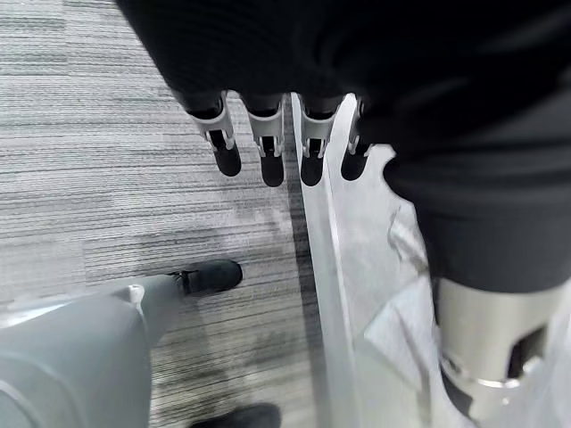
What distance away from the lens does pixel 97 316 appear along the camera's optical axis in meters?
0.210

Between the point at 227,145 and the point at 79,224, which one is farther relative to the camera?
the point at 79,224

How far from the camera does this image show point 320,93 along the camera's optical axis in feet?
0.243

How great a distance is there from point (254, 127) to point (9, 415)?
0.542ft

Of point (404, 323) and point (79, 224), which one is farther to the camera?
point (79, 224)

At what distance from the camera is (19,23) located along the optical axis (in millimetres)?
484

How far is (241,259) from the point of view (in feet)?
1.823

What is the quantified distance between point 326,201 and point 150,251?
370 mm

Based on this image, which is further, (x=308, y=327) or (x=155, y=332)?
(x=308, y=327)

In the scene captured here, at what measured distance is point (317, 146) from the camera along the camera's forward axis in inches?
6.35

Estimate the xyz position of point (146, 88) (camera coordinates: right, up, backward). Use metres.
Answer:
(-0.276, 0.269, -0.534)

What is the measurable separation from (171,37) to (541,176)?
7.8 cm

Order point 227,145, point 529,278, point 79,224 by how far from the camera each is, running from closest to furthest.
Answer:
point 529,278 < point 227,145 < point 79,224

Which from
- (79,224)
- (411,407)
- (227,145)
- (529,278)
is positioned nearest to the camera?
(529,278)

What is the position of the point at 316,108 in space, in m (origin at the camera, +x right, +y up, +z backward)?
(0.011, 0.055, -0.126)

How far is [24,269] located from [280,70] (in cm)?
61.7

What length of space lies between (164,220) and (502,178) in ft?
1.805

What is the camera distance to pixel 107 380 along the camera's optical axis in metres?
0.178

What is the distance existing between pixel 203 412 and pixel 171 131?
0.538 meters

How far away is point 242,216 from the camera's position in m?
0.561

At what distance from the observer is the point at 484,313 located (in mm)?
65

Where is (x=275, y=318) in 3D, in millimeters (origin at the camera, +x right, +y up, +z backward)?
(-33, -181, -568)

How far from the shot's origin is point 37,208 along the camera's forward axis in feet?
1.592
